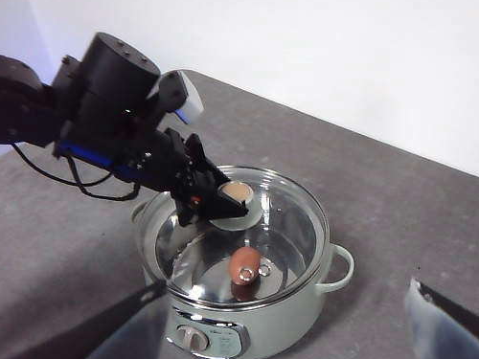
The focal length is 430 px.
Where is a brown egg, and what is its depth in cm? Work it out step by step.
Location: (245, 263)
Edge pixels: (245, 247), (245, 284)
Apparent size = 284 - 247 = 37 px
Actual size ~ 5.0 cm
Depth = focal length * actual size / apparent size = 430 * 5.0 / 37 = 58.1 cm
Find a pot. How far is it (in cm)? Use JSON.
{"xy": [263, 333], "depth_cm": 50.4}
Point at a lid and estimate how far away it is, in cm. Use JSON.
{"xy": [292, 228], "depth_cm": 61.6}
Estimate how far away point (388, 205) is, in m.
0.790
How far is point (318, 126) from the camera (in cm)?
96.8
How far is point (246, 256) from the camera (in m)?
0.572
